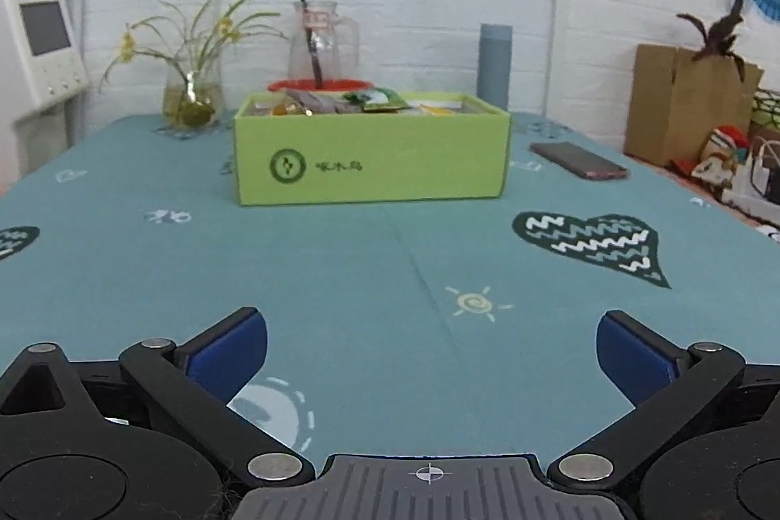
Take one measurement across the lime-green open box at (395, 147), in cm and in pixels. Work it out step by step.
True span ≈ 27.9 cm
Endpoints: (234, 149), (507, 147)
Apparent span = √((507 − 234)² + (149 − 147)²) = 273 px
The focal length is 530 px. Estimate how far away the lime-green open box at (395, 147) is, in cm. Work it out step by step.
Depth = focal length × true span / apparent span = 530 × 27.9 / 273 = 54.2 cm
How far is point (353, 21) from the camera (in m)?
0.892
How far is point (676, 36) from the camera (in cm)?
112.4
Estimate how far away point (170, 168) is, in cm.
61.7
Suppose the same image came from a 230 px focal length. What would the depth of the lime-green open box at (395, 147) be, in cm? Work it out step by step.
Depth = focal length × true span / apparent span = 230 × 27.9 / 273 = 23.5 cm
